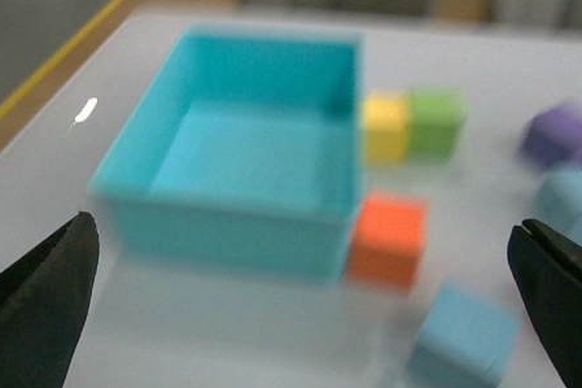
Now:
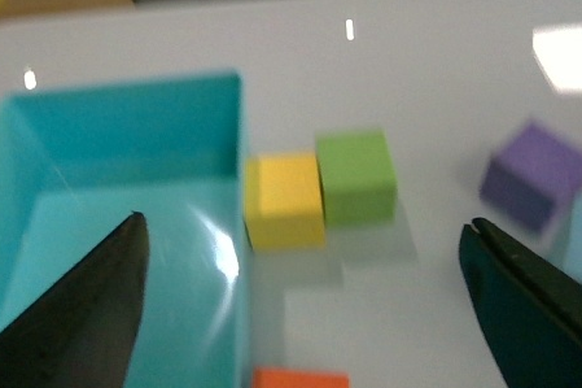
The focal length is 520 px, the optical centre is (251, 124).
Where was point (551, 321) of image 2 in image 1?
on the gripper
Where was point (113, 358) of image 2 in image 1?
on the gripper
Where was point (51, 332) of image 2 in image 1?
on the gripper
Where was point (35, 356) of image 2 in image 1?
on the gripper
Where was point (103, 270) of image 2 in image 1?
on the gripper
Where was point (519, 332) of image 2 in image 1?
on the gripper
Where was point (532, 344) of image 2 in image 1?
on the gripper
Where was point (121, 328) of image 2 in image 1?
on the gripper
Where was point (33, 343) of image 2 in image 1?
on the gripper
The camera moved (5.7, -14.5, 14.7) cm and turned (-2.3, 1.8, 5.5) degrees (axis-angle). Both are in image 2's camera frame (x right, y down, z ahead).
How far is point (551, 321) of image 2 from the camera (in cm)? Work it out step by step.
Same point in image 1: it moves with the camera, so can't triangulate
Depth ≈ 7.4 cm
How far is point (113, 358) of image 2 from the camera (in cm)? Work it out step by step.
Same point in image 1: it moves with the camera, so can't triangulate
Depth ≈ 8.6 cm
